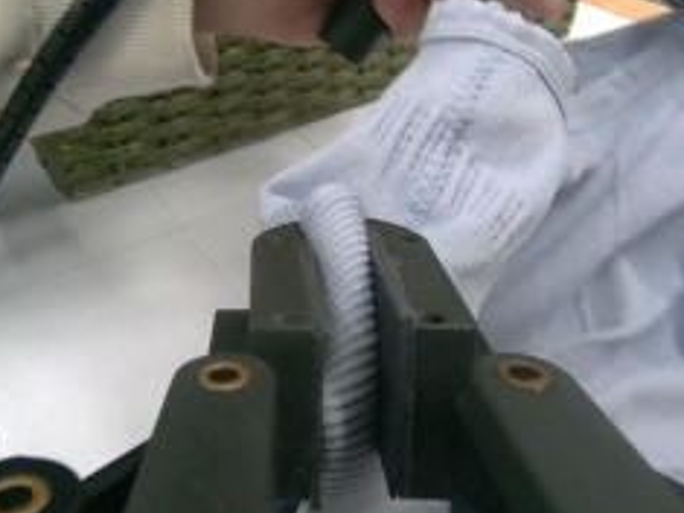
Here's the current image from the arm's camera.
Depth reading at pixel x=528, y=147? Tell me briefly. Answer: Around 16.6 centimeters.
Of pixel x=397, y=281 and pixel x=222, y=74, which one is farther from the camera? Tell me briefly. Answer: Pixel x=222, y=74 is farther.
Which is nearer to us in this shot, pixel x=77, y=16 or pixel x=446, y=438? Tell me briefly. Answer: Closer: pixel x=446, y=438
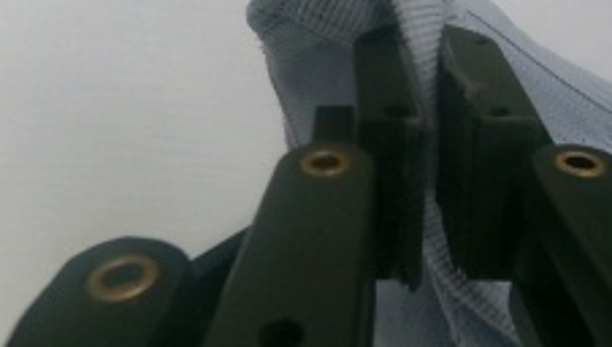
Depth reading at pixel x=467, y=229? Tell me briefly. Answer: Around 8.6 centimeters.
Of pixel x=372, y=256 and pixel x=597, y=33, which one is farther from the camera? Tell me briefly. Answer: Pixel x=597, y=33 is farther.
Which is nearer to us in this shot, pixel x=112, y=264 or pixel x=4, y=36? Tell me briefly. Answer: Closer: pixel x=112, y=264
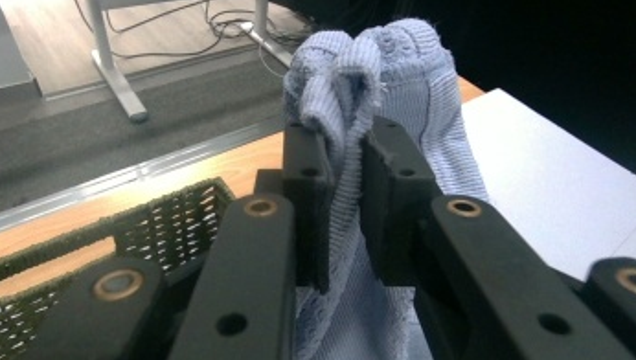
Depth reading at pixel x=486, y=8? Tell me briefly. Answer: Around 140.2 centimeters.
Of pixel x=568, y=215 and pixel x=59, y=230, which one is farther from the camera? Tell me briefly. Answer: Pixel x=568, y=215 is farther.
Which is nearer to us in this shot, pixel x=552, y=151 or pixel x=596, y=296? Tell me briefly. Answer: Closer: pixel x=596, y=296
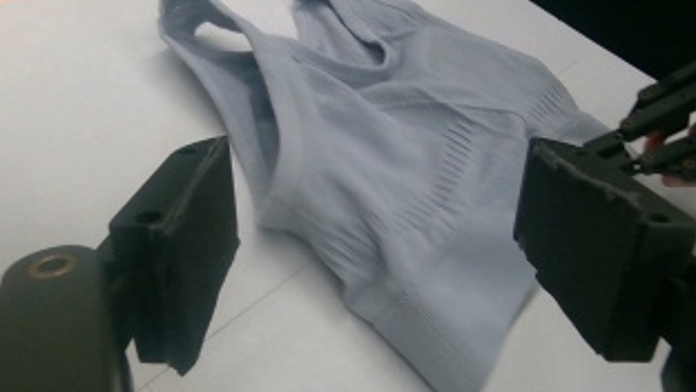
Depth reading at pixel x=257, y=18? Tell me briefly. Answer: Around 41.0 centimeters.
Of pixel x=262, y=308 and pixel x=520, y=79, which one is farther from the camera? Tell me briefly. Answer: Pixel x=520, y=79 is farther.
